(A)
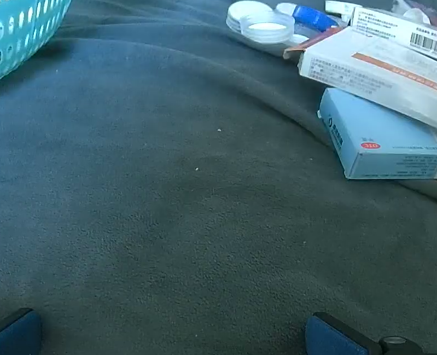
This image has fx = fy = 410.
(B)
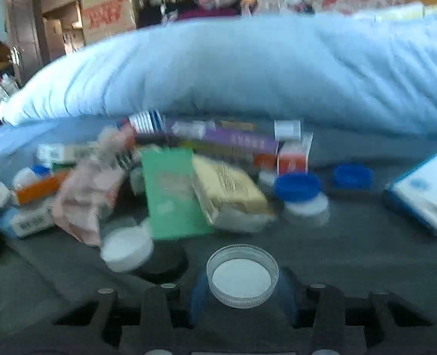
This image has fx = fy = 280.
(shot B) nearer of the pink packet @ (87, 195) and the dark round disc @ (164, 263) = The dark round disc
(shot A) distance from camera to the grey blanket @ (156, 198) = 174 millimeters
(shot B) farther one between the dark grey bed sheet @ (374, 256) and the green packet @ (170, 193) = The green packet
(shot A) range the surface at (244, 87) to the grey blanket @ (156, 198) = 100 millimeters
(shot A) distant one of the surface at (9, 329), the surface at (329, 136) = The surface at (329, 136)
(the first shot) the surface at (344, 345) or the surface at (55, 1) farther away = The surface at (55, 1)
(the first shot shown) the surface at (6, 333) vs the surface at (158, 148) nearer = The surface at (6, 333)
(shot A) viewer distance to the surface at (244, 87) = 239 millimeters
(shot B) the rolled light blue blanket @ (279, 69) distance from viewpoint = 453 millimeters
